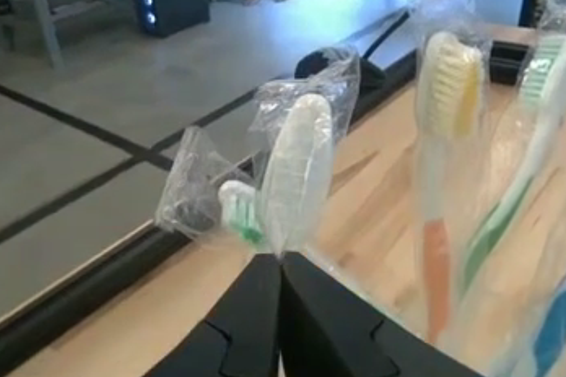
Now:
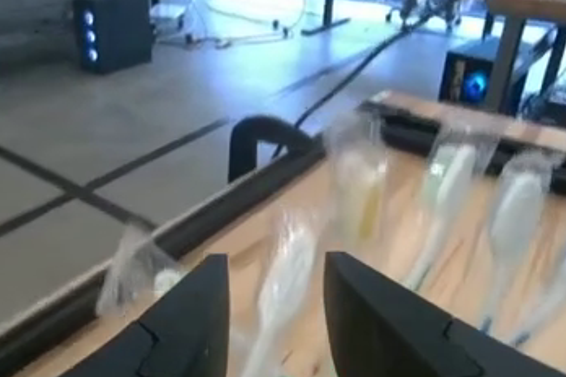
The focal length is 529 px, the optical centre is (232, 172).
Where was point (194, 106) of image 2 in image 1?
[256, 61]
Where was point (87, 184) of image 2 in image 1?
[153, 146]
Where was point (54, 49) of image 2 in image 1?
[113, 15]
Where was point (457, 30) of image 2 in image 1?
out of view
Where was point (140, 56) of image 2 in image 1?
[198, 15]
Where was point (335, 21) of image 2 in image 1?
out of view
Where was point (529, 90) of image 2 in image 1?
out of view
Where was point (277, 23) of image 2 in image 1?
out of view
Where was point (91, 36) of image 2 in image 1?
out of view
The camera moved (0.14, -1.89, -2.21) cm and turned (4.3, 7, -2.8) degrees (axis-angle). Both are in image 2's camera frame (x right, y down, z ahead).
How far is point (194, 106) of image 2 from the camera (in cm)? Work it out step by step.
Match in image 1: (256, 61)
Lens distortion: small
Corrected for the turn = (256, 61) rotated by (-4.3, -7, 2.8) degrees = (196, 102)
Shift in y = 102 - 106 = -4 px, too small to triangulate
Estimated depth ≈ 307.0 cm
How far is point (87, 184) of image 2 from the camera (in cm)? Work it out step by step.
Match in image 1: (153, 146)
Lens distortion: small
Corrected for the turn = (153, 146) rotated by (-4.3, -7, 2.8) degrees = (86, 180)
Shift in y = 180 - 184 = -4 px, too small to triangulate
Estimated depth ≈ 227.8 cm
